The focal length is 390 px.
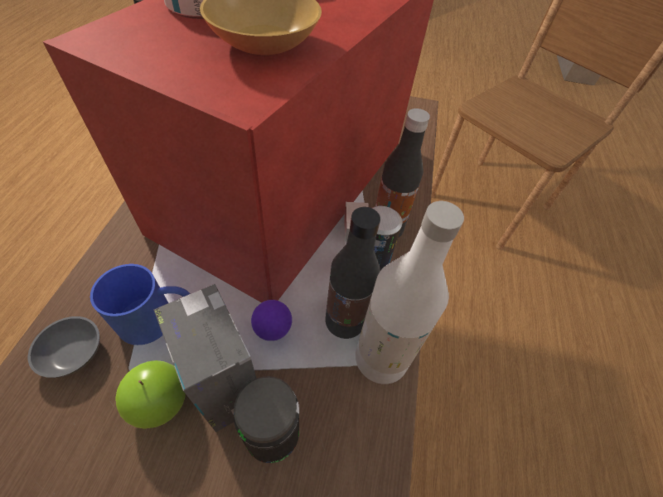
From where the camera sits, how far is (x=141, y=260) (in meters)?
0.623

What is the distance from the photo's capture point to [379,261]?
56.4cm

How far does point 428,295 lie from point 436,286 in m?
0.011

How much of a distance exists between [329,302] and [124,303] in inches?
11.76

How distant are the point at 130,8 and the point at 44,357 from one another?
45.4 cm

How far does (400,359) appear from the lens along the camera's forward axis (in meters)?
0.455

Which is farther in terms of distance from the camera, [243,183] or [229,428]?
[229,428]

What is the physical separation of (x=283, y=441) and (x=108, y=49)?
1.435 feet

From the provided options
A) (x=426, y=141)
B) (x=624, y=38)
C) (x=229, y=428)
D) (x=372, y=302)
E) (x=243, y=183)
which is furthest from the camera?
(x=624, y=38)

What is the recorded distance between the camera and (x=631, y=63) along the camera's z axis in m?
1.297

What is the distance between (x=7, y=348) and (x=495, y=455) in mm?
1567

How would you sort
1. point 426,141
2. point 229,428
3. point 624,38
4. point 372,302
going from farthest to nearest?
point 624,38 > point 426,141 > point 229,428 > point 372,302

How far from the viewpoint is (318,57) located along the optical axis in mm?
416

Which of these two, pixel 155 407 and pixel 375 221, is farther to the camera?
pixel 155 407

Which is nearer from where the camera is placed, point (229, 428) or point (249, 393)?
point (249, 393)

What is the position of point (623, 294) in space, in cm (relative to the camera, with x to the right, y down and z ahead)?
(115.8, 18.2, 153.3)

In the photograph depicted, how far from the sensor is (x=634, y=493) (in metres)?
1.114

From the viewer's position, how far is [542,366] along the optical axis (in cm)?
132.9

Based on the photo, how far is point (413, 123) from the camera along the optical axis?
1.678 ft

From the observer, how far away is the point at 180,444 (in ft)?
1.537

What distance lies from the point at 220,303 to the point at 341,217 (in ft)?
1.139

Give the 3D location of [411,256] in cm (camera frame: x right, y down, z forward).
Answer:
(7.2, 0.7, 34.9)

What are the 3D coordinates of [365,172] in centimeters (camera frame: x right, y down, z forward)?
(6.4, -14.0, 71.4)
